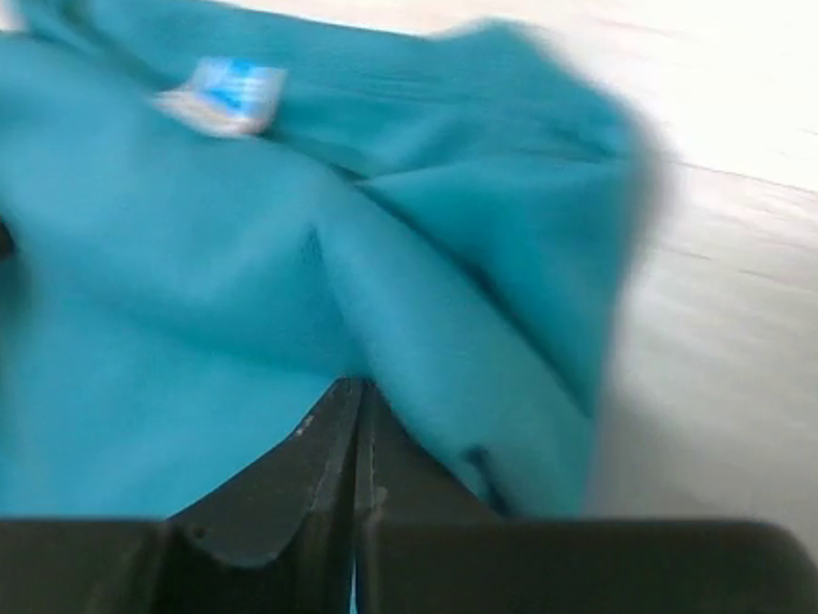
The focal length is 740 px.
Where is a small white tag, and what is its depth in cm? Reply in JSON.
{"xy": [227, 98], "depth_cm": 17.7}
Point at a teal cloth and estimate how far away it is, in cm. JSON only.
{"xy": [422, 229], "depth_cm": 14.1}
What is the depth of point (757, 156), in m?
0.11
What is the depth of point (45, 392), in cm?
24.0
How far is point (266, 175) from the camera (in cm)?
16.5
